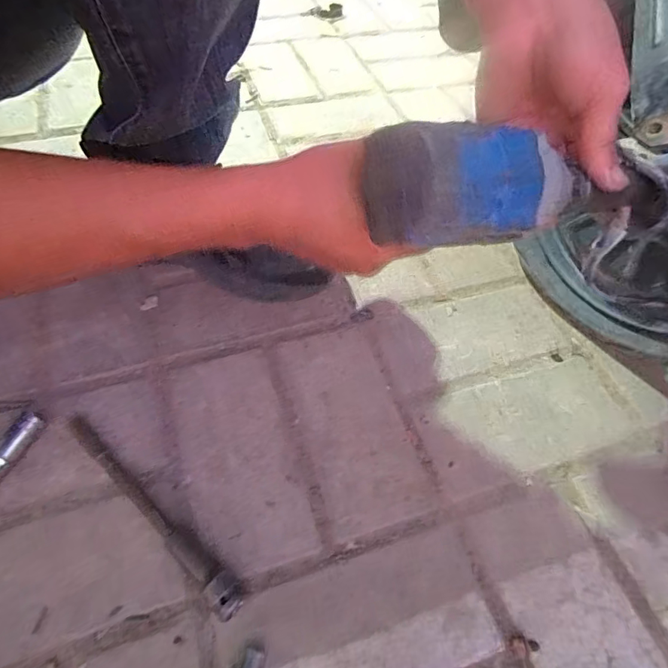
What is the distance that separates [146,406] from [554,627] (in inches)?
14.05

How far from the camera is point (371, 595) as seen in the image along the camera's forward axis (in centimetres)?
33.2

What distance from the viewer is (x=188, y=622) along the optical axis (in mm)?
314

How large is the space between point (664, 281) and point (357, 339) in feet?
0.876

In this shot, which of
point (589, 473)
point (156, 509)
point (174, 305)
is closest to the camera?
point (156, 509)

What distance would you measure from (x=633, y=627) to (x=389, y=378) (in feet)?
0.822

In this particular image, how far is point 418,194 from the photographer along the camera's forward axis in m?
0.211

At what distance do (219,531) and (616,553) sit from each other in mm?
303

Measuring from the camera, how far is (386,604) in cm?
32.9

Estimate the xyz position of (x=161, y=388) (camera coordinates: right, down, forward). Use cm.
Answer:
(-15.6, 4.9, 41.2)

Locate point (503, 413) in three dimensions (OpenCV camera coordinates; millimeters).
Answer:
(152, 71, 418)

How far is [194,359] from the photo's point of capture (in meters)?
0.430

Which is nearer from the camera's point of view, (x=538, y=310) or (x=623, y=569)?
(x=623, y=569)

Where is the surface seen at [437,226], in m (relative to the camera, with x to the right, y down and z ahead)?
(0.049, -0.051, 0.220)

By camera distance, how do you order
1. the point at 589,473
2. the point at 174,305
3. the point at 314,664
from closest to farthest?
the point at 314,664
the point at 589,473
the point at 174,305

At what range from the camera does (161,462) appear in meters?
0.375

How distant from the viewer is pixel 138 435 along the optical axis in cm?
38.6

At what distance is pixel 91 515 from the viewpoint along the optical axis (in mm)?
349

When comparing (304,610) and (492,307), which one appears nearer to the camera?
(304,610)

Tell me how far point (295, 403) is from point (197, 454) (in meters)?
0.093

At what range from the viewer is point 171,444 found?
15.14 inches

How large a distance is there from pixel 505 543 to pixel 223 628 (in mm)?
216

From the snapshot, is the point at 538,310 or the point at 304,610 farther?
the point at 538,310
